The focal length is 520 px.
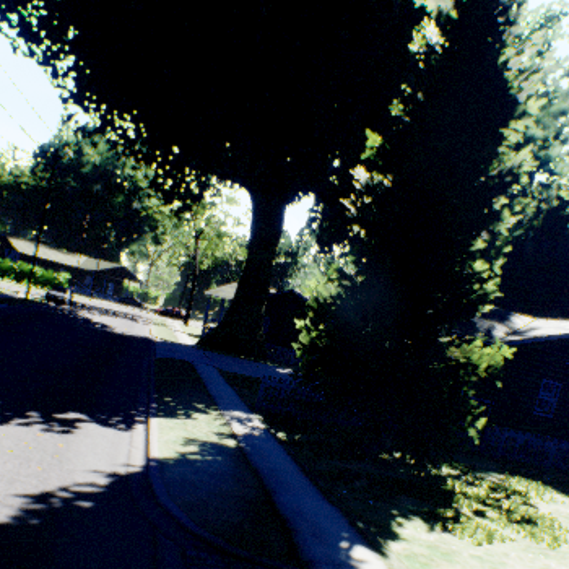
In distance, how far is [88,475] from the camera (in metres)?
7.90

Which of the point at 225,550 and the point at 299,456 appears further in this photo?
the point at 299,456

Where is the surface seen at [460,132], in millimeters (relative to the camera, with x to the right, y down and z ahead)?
(4430, -3655, 13835)

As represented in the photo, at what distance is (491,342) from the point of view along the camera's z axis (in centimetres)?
2110

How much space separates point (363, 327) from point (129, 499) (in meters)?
8.02

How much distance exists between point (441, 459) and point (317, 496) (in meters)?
8.74

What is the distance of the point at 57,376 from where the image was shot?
15199mm

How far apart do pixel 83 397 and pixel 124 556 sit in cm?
844

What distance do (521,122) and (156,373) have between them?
1458 cm

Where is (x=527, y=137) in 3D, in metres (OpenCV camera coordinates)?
(15.49, -8.98, 35.03)

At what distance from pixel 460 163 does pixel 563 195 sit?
35.7 meters

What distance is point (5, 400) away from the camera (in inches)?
439

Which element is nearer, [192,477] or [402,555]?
[402,555]

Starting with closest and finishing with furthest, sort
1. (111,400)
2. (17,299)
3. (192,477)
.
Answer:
(192,477) < (111,400) < (17,299)

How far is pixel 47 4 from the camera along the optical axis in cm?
3358

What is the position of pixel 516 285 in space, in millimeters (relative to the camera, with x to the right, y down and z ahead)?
(18588, 382, 42100)

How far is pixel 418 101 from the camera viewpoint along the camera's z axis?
14.4 metres

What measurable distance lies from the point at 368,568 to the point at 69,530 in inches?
154

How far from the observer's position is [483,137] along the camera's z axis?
1445cm

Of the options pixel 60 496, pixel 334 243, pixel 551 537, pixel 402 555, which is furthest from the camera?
pixel 334 243

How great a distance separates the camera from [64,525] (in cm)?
597

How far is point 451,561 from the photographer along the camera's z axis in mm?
7765

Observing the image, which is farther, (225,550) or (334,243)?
(334,243)
